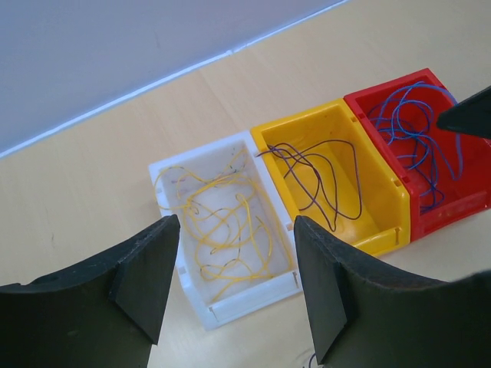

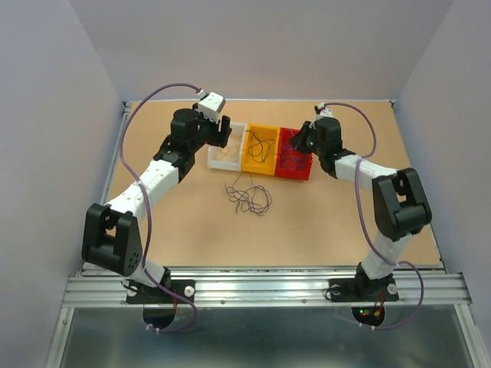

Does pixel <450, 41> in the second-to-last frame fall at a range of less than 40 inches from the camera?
Yes

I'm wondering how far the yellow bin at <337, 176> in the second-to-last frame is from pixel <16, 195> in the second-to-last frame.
17.2 inches

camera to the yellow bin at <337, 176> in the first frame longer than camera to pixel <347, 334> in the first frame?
Yes

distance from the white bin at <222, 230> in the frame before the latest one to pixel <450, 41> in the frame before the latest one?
19.0 inches

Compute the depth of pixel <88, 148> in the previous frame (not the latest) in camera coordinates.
17.1 inches

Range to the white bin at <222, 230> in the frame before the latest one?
14.6 inches

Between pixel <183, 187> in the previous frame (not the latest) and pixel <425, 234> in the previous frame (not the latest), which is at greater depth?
Pixel <183, 187> in the previous frame (not the latest)

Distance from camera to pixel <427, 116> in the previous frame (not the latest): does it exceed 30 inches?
No

